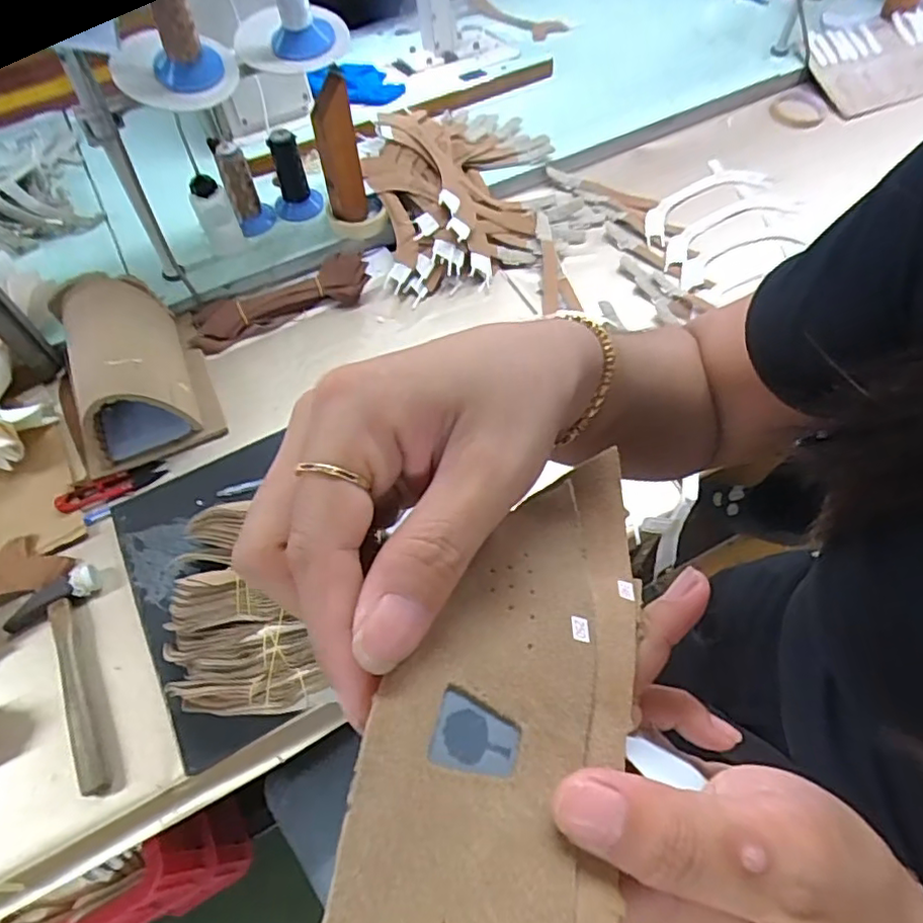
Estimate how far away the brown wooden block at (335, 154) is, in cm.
82.1
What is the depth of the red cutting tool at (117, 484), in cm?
71.4
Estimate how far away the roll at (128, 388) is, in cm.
73.3
